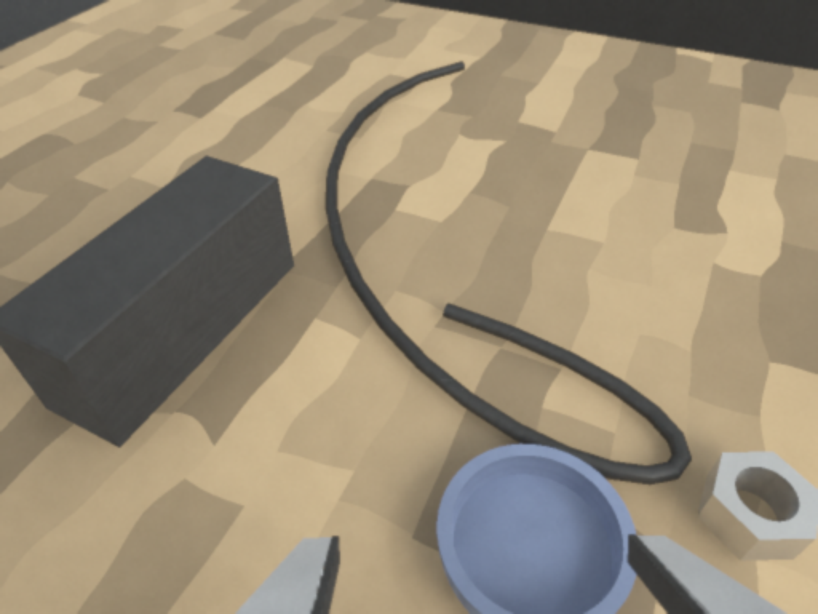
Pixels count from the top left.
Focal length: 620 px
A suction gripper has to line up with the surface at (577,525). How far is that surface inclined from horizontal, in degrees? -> around 0 deg
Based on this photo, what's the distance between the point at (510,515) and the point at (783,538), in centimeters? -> around 7 centimeters
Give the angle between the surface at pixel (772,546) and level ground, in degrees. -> around 88 deg
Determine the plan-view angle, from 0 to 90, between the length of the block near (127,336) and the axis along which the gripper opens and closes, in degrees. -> around 62 deg
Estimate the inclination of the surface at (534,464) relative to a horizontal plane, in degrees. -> around 84 deg
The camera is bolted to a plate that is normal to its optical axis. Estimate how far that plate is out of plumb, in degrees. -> around 46 deg
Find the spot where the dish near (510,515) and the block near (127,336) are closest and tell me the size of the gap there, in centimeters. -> around 10 centimeters
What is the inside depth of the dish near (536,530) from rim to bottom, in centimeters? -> around 1 centimeter
